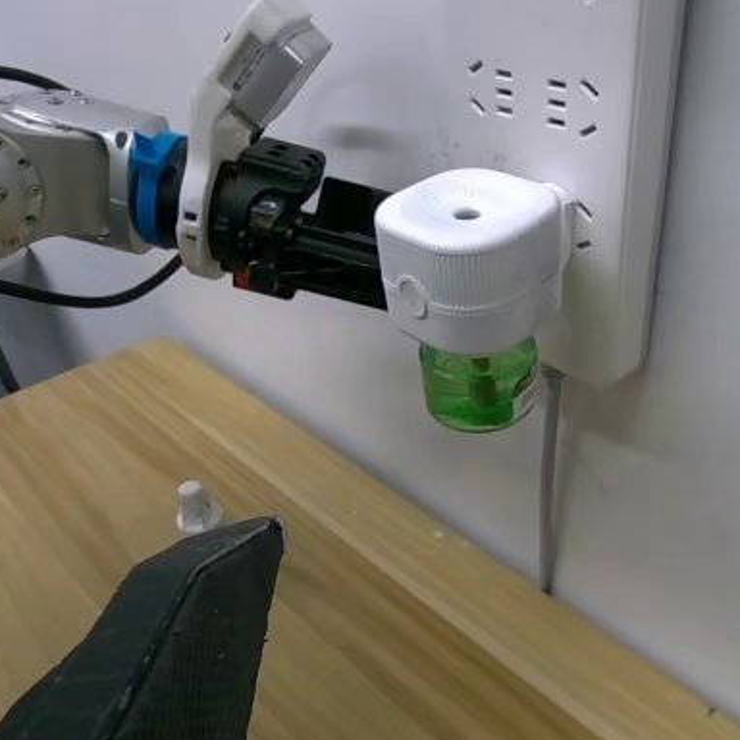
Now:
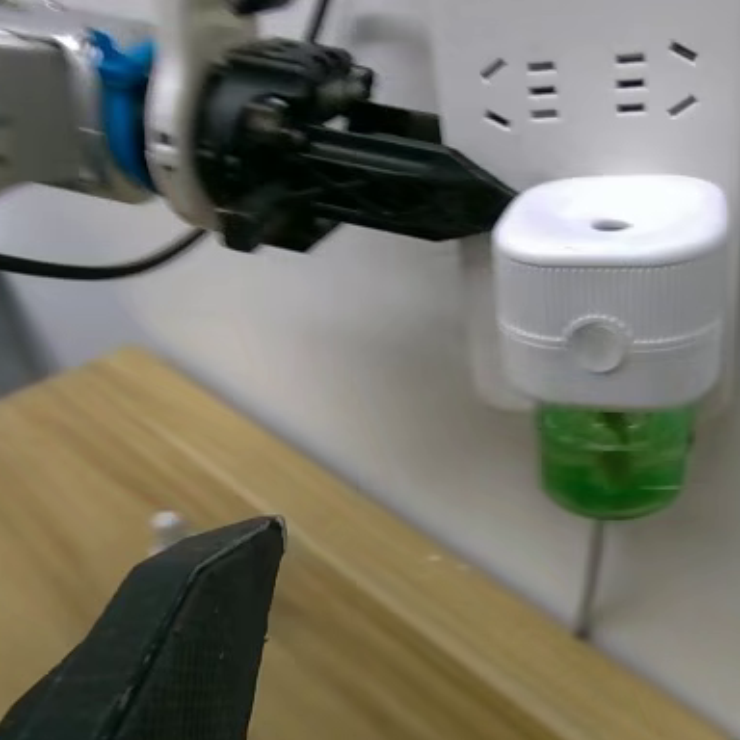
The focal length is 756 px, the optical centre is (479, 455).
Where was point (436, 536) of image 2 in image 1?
[443, 516]
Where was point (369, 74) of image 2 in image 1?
moved
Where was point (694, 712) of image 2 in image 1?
[679, 681]
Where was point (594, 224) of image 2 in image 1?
moved
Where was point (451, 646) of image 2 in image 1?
[453, 616]
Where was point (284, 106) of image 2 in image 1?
moved
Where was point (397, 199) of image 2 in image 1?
moved
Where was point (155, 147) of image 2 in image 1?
moved
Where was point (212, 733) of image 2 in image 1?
on the gripper
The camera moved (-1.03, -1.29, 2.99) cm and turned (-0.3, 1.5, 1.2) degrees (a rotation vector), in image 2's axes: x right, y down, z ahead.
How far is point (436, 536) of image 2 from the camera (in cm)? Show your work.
In image 1: (443, 516)
Lens distortion: small
Without the rotation = (443, 516) rotated by (0.3, -1.5, -1.2) degrees = (424, 513)
Parallax in y = 513 - 536 = -23 px
Pixels from centre = 513 - 455 = 58 px
Depth = (focal length * move down - pixels from centre * move ahead) / parallax = (756 * (-1.29) - 58 * 2.99) / (-23) = (-975.24 - 173.42) / (-23) = -1148.66 / (-23) = 49.9 cm
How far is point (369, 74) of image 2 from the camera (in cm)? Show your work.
In image 1: it moved, so can't triangulate
Estimated depth: about 25.4 cm
